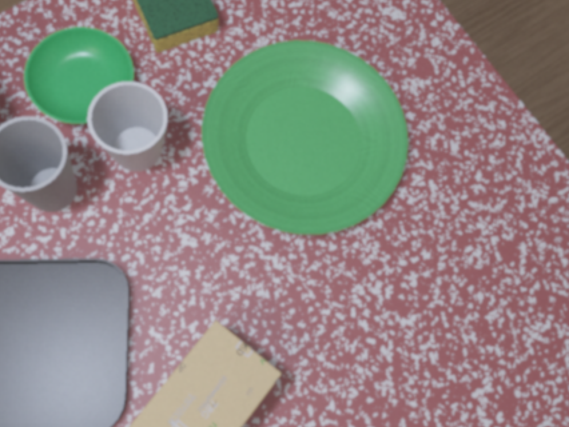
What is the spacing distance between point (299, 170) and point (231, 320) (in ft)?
0.56

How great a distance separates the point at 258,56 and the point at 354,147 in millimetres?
141

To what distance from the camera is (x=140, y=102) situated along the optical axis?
69.1cm

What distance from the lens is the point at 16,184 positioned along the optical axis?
2.208 feet

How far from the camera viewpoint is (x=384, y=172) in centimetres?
73.9

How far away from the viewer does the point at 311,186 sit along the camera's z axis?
74.1 cm

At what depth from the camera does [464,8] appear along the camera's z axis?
155.5cm

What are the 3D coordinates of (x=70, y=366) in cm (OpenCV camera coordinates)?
(-19.9, 14.2, 67.5)

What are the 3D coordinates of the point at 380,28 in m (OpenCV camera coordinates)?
(0.108, -0.210, 0.801)

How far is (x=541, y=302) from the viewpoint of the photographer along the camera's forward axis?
73.7 cm

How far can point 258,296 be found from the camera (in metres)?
0.71

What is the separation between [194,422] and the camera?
2.011ft

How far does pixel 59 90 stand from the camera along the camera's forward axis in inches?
29.21

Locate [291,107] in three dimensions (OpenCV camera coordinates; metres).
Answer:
(0.008, -0.114, 0.761)

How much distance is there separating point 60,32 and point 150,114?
0.14 m
